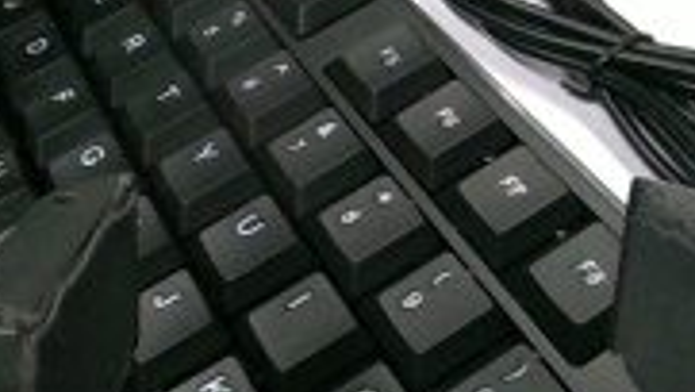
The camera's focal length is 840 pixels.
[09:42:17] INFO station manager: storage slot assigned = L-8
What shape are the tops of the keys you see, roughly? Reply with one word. Square
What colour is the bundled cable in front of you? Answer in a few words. It is black.
Between point x=470, y=40 and point x=554, y=336, which is further from where the shot was taken? point x=470, y=40
Find the depth of the keys near x=343, y=236. In mm, please. Roughly is fine. Leave out the unit. 140
In three-dimensional space, how far apart are the keys near x=343, y=236 and point x=209, y=305 (mm)? Roughly is fine. Leave out the unit. 27
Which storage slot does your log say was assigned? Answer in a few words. Slot L-8
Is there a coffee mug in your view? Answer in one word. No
